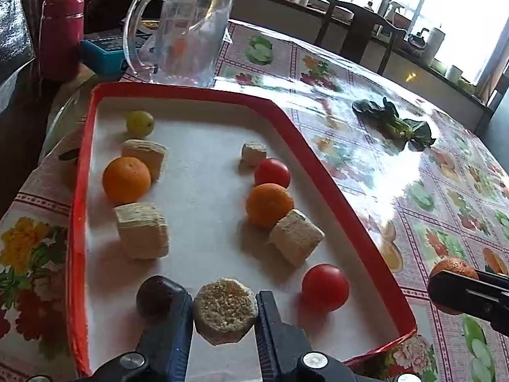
Edge to edge, the grainy beige puck spans 1 in.
